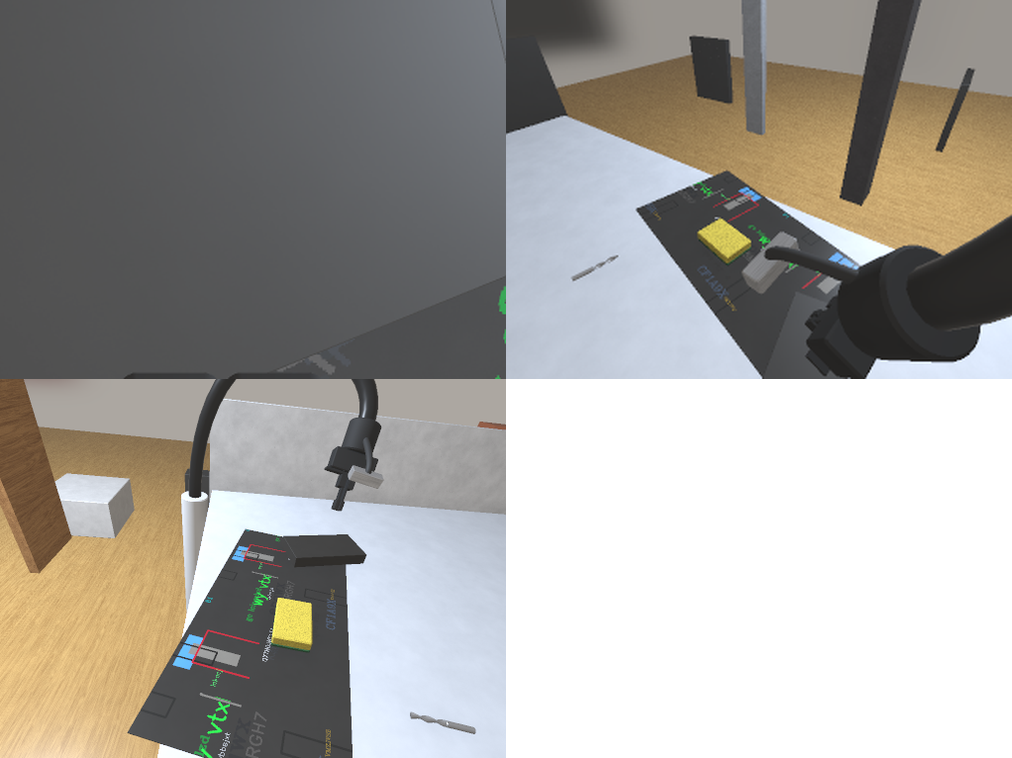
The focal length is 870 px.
- Is the box at (96, 185) more distant from the camera than 30 cm?
= no
- In this picture, how far from the camera is the surface at (229, 37), in centimeters? Number only.
= 19.5
- Please compute the straight-line distance between the box at (96, 185) and the surface at (259, 95). Give it in centimeters. Number only.
= 4.3
- Report the depth value at the surface at (90, 92). Give it in centimeters. Number only.
= 18.8
- Tell me how far into the scene the surface at (259, 95) sits, measured from the camera. Give it in centimeters. Number only.
= 20.0
- What's the camera depth reading for the surface at (184, 43), in centimeters? Number only.
= 19.2
- How far away from the viewer does the surface at (46, 232) sit, in centimeters? Number only.
= 19.2
